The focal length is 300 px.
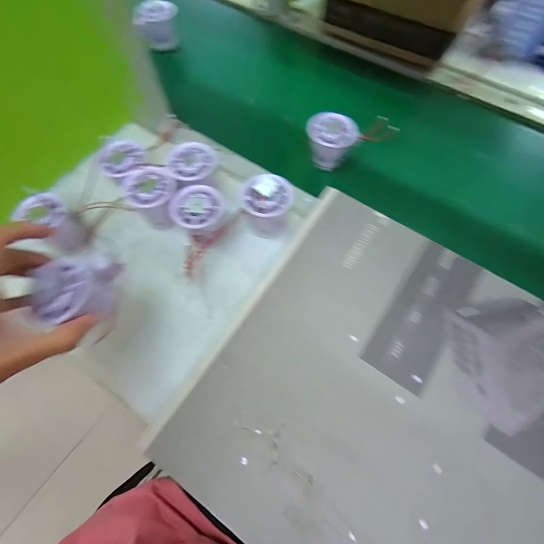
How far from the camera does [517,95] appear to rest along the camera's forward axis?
1.560 ft

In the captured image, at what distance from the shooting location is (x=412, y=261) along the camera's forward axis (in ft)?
1.155

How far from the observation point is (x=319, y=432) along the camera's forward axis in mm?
305

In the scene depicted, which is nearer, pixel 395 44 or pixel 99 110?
pixel 99 110

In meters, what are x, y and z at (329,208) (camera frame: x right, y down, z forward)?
(0.074, -0.081, 0.377)

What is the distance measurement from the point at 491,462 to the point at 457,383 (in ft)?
0.233

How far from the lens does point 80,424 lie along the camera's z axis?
3.292ft

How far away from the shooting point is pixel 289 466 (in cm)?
29.1

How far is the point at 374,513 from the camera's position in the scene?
272mm

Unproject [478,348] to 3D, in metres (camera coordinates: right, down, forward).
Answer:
(0.221, 0.082, 0.316)

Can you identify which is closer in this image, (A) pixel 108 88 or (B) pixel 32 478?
(A) pixel 108 88

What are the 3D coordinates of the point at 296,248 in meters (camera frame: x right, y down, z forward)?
(0.030, -0.029, 0.363)

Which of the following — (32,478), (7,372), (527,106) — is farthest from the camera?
(32,478)

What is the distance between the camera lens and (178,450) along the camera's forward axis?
285 mm

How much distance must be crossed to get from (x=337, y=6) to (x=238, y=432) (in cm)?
66.6

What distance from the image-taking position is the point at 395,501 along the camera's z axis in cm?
27.5

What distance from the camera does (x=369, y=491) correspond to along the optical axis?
11.03 inches

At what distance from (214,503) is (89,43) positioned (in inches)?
19.35

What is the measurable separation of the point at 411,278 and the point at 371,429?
0.563 feet

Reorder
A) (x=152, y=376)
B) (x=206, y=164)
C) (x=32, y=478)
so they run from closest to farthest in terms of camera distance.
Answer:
(x=152, y=376), (x=206, y=164), (x=32, y=478)

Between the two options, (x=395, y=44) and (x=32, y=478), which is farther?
(x=32, y=478)

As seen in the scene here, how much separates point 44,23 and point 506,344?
0.538m

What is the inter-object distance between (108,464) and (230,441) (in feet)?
3.330
